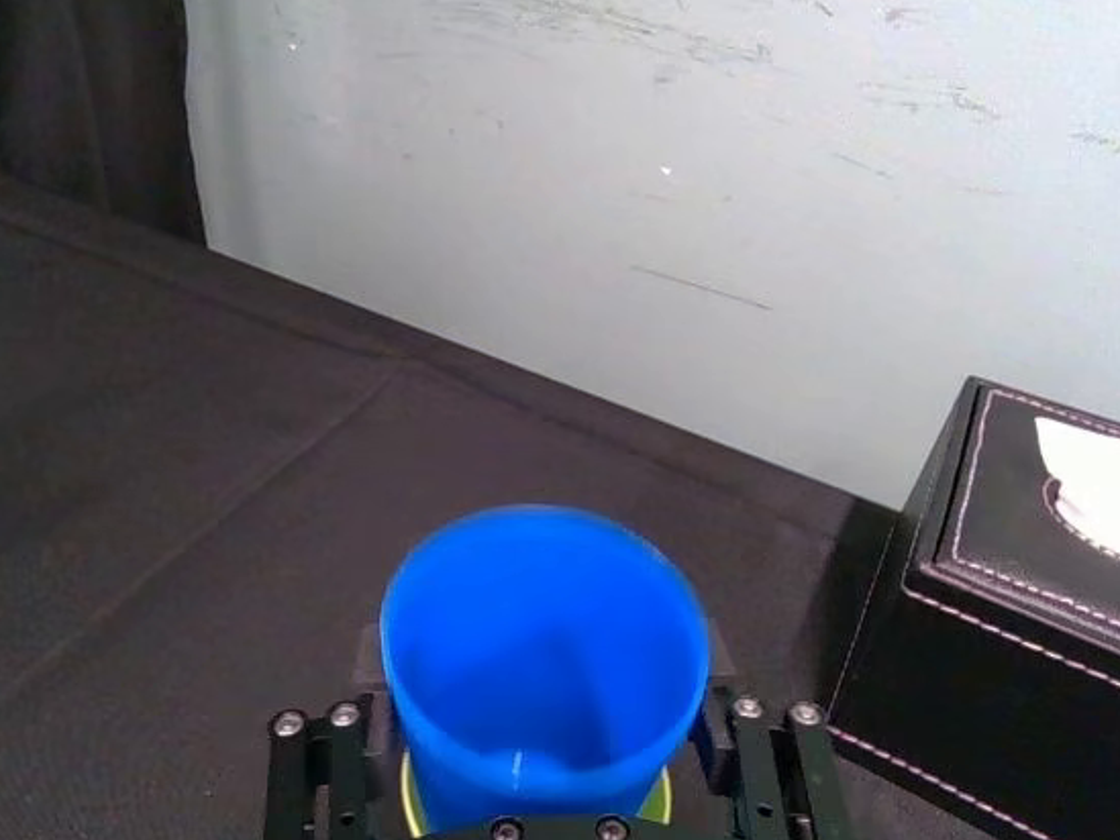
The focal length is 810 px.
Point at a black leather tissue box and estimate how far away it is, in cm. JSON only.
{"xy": [984, 686], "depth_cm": 24.0}
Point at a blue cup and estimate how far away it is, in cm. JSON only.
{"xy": [545, 645], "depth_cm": 19.0}
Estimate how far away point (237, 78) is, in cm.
85.2
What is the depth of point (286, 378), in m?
0.456
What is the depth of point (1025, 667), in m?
0.229
